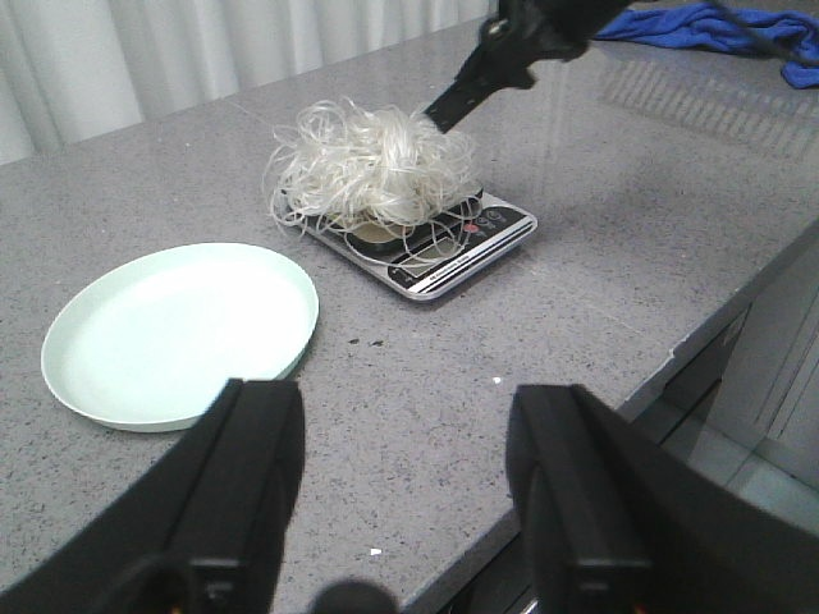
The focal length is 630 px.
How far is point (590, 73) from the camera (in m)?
0.848
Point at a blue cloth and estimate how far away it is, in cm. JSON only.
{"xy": [695, 24], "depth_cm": 93.3}
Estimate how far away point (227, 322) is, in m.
0.460
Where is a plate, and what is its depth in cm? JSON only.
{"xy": [143, 348], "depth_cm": 44.1}
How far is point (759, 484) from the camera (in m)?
1.313
